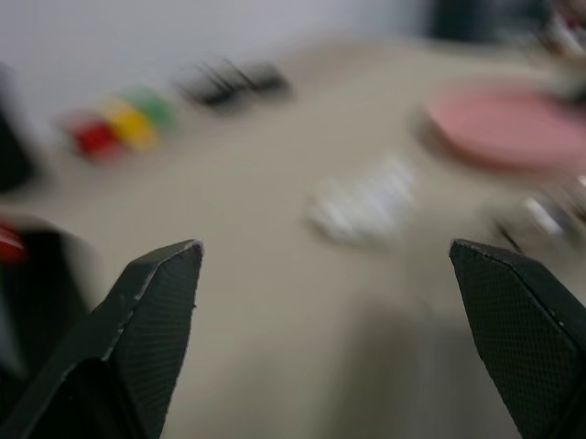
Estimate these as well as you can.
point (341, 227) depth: 24 centimeters
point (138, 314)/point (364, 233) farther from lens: point (364, 233)
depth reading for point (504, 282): 7 centimeters
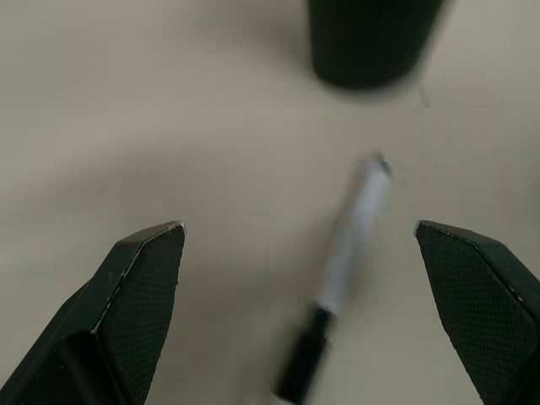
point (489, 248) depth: 7 centimeters
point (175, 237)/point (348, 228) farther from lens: point (348, 228)
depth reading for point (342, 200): 14 centimeters
